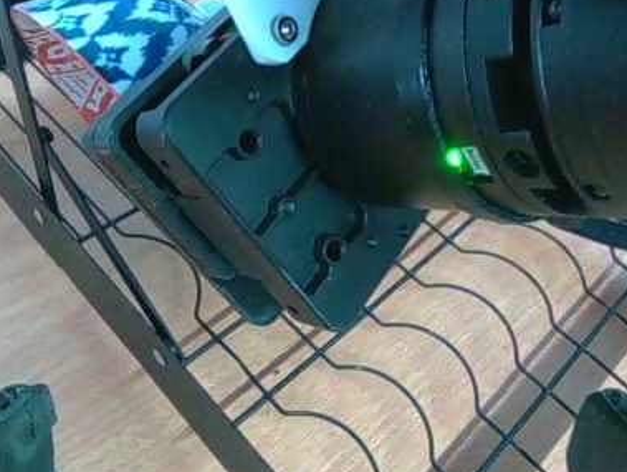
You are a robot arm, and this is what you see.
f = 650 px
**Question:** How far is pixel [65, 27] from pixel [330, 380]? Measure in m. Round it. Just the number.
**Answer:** 0.22

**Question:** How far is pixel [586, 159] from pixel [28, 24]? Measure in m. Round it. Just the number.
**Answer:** 0.16

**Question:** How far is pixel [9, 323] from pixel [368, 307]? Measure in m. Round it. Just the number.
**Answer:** 0.19

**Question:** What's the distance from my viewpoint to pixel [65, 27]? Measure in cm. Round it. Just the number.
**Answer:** 18

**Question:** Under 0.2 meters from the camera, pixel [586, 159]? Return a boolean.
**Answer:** True

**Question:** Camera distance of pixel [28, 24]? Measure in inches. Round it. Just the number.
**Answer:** 7

